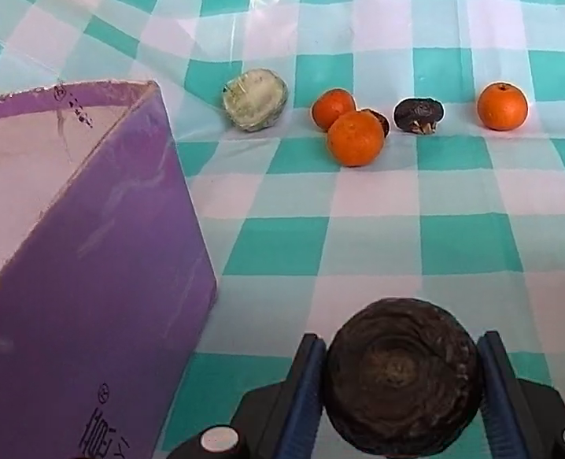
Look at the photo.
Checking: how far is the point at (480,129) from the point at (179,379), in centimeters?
It's about 31.1 cm.
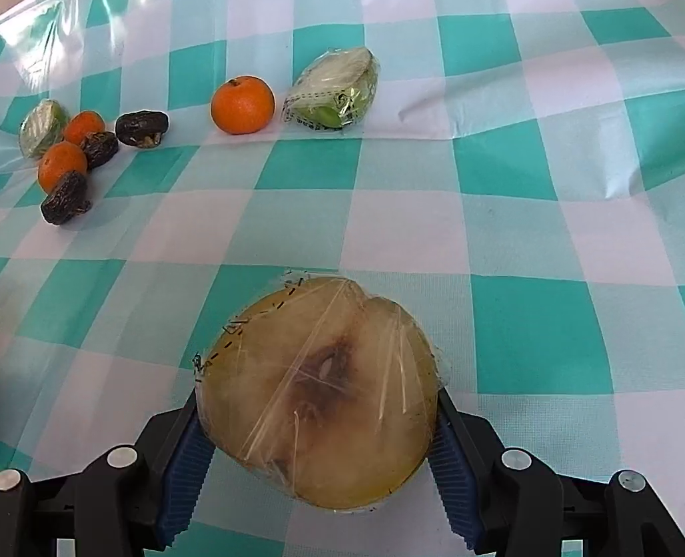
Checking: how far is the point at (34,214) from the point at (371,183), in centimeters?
It's about 25.0 cm.
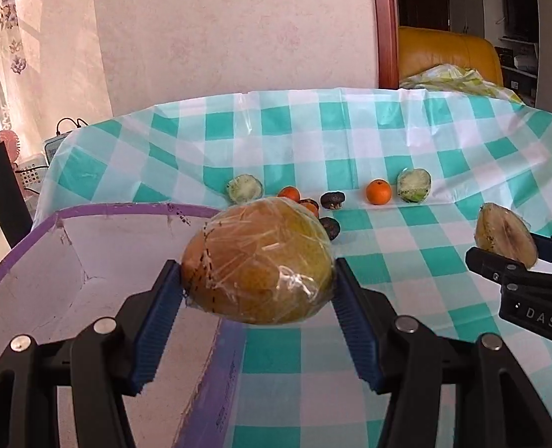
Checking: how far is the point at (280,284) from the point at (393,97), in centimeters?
It's about 56.8 cm.
